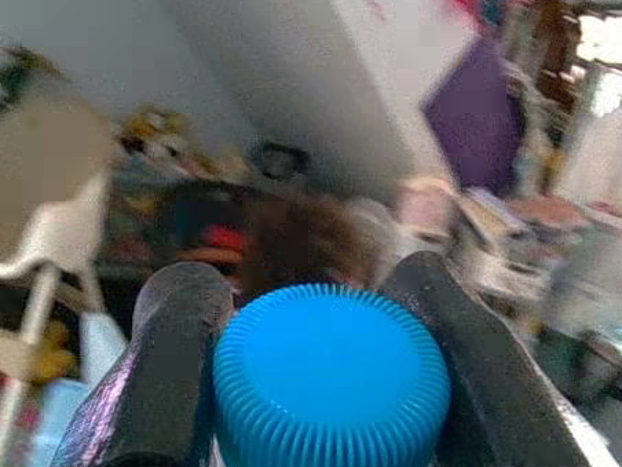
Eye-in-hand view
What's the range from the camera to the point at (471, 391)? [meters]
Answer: Looks like 0.07 meters.
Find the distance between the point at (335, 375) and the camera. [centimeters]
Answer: Depth: 7 centimeters.
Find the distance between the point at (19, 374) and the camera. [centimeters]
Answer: Approximately 104 centimeters.
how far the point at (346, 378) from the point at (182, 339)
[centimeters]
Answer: approx 2 centimeters
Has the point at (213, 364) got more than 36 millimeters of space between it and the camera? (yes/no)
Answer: yes
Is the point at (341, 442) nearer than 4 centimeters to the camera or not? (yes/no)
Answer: no
